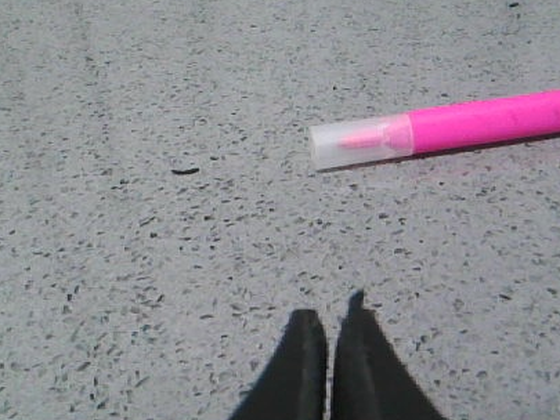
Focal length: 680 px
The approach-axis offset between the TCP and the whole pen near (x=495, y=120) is 5.0 inches.
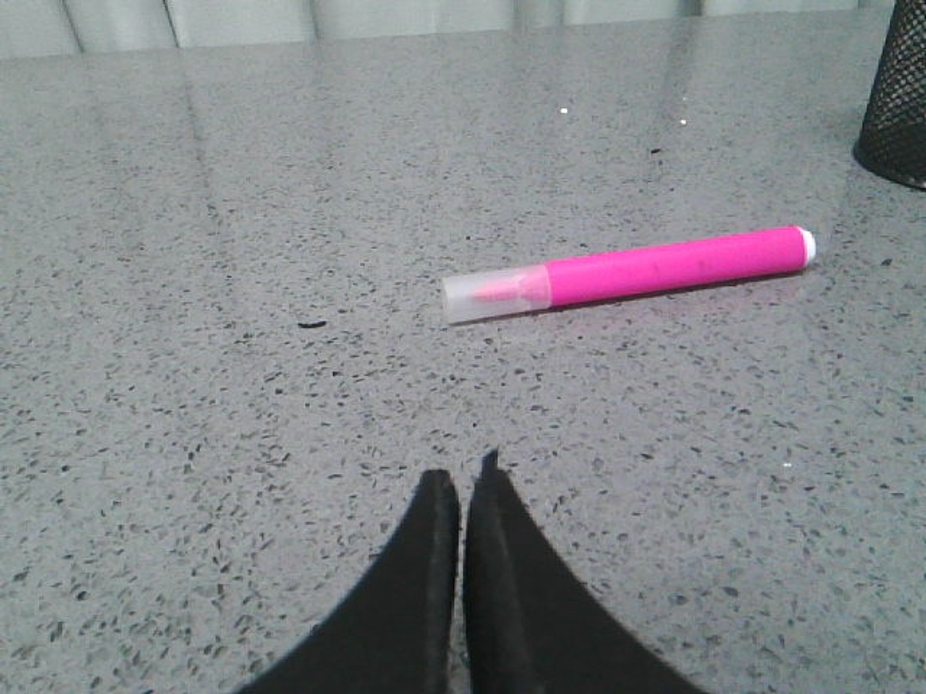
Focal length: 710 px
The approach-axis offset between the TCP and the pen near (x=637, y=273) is 5.0 inches.
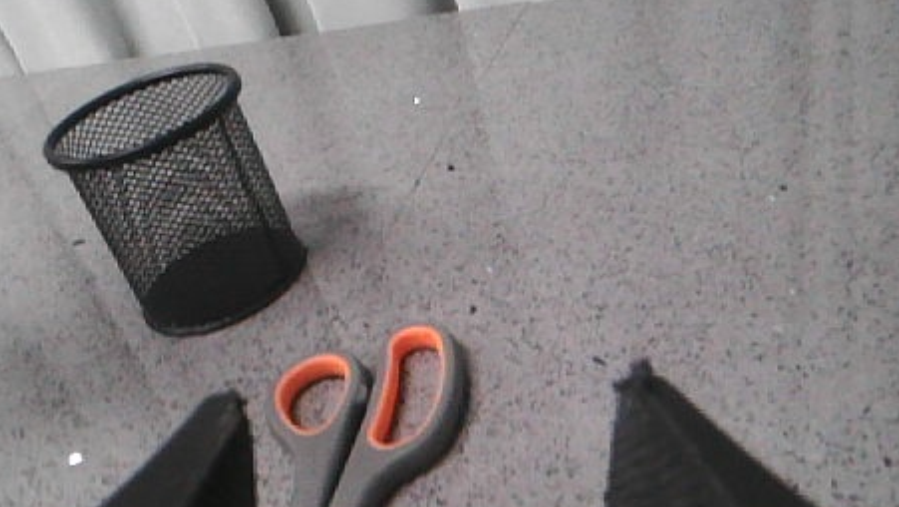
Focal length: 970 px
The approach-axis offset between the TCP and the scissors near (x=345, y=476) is 7.0 inches.
